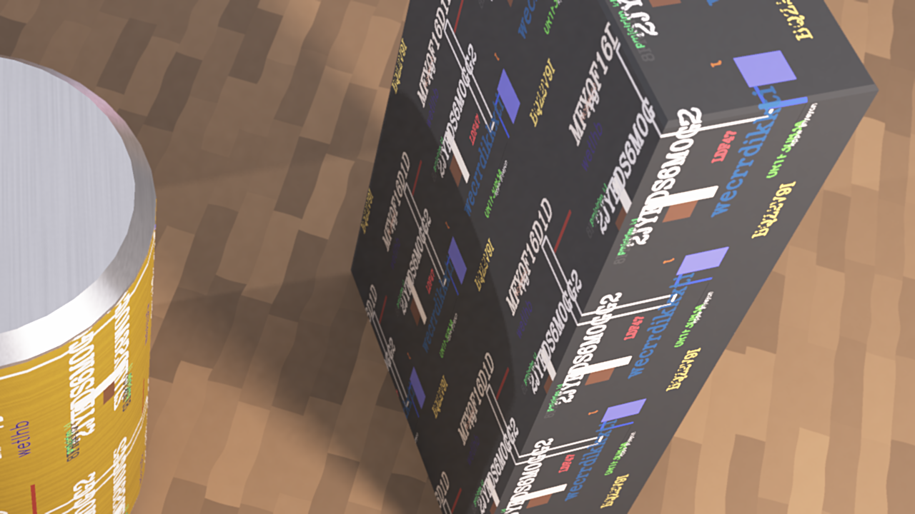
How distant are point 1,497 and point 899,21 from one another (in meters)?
0.338

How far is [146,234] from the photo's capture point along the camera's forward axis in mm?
303

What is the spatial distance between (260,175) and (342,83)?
4.3cm

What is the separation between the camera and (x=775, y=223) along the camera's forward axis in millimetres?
293

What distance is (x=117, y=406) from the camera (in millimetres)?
328

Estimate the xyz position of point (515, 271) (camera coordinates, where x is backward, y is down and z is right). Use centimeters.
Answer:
(-32.3, 0.3, 1.2)

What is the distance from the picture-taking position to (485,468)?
1.190 ft

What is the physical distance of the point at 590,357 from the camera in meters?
0.313

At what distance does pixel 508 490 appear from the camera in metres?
0.355

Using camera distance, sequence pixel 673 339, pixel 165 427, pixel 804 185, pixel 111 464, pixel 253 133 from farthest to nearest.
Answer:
pixel 253 133 → pixel 165 427 → pixel 111 464 → pixel 673 339 → pixel 804 185

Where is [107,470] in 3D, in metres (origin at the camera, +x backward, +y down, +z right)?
(-0.345, 0.045, -0.074)

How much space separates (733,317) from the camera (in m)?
0.320

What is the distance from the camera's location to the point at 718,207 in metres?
0.280

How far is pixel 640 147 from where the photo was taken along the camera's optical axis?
262 mm

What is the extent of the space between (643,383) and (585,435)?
0.021 meters

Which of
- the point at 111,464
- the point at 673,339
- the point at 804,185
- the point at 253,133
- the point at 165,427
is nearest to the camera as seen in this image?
the point at 804,185

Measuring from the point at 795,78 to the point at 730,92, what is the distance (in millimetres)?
12

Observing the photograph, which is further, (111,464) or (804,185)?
(111,464)

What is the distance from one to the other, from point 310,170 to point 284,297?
43mm

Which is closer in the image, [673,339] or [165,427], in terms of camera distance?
[673,339]

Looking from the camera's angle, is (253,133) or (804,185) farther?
(253,133)

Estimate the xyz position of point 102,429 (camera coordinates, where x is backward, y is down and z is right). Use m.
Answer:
(-0.328, 0.035, -0.072)

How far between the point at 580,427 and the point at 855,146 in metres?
0.196
